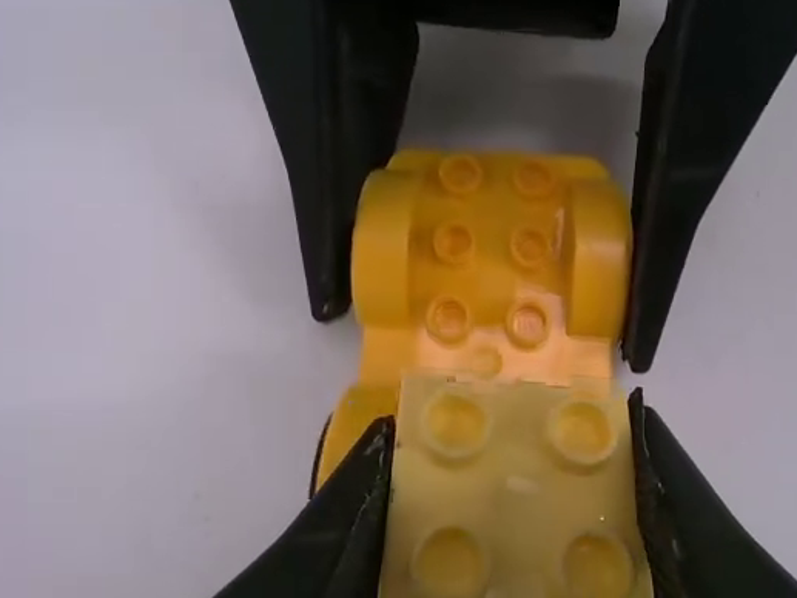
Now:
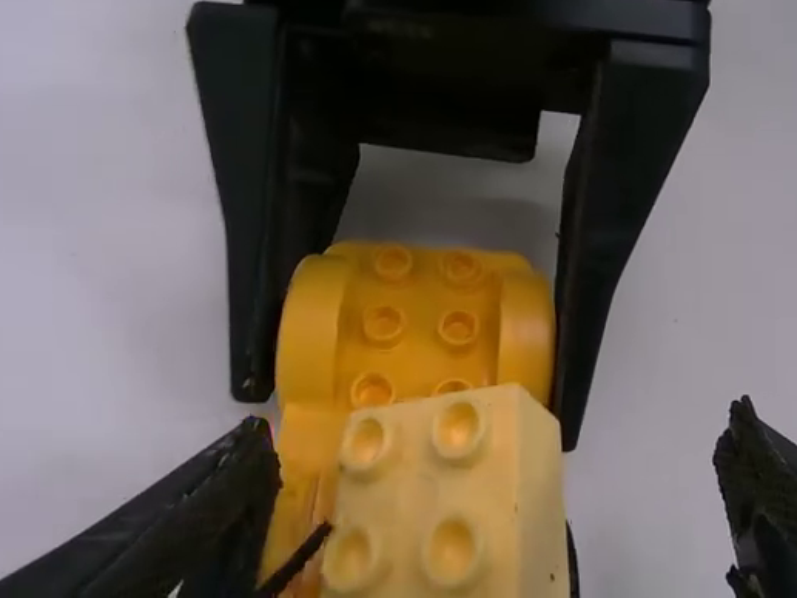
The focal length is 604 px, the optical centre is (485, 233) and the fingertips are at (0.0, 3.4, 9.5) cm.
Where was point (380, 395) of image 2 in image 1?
[455, 317]
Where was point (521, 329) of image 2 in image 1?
[596, 252]
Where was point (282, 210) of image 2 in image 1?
[338, 129]
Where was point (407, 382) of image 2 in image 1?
[482, 304]
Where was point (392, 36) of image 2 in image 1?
out of view
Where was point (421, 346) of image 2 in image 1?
[494, 266]
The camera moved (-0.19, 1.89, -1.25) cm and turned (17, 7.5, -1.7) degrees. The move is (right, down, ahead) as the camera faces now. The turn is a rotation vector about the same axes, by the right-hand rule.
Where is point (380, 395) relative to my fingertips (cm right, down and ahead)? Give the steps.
Same point in image 1: (455, 317)
Lens distortion: small
Corrected for the turn = (455, 317) rotated by (-17, -7.5, 1.7) degrees = (362, 515)
Disparity in y = 515 - 395 = 120 px
Pixels from centre = 515 - 233 = 282 px
Depth = (focal length * move down - pixels from centre * move ahead) / disparity = (604 * 1.89 - 282 * (-1.25)) / 120 = (1141.56 - (-352.5)) / 120 = 1494.06 / 120 = 12.5 cm
Right of the camera = (x - centre x) * depth / focal length = (380 - 485) * 12.5 / 604 = -2.2 cm
Down from the camera = (y - centre y) * depth / focal length = (395 - 233) * 12.5 / 604 = 3.4 cm
From the fingertips = (right, down, depth) - fingertips = (-2.2, 3.4, 12.5) - (0.0, 3.4, 9.5) = (-2.2, 0.0, 3.0) cm
Between the fingers? no
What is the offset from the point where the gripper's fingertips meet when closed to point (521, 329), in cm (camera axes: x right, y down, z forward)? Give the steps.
Same point in image 1: (596, 252)
Lens distortion: small
Corrected for the turn = (596, 252) rotated by (-17, -7.5, 1.7) degrees = (516, 439)
Disparity in y = 439 - 329 = 110 px
Pixels from centre = 439 - 233 = 206 px
Depth = (focal length * move down - pixels from centre * move ahead) / disparity = (604 * 1.89 - 206 * (-1.25)) / 110 = (1141.56 - (-257.5)) / 110 = 1399.06 / 110 = 12.7 cm
Right of the camera = (x - centre x) * depth / focal length = (521 - 485) * 12.7 / 604 = 0.8 cm
Down from the camera = (y - centre y) * depth / focal length = (329 - 233) * 12.7 / 604 = 2.0 cm
From the fingertips = (right, down, depth) - fingertips = (0.8, 2.0, 12.7) - (0.0, 3.4, 9.5) = (0.8, -1.4, 3.2) cm
Between the fingers? no
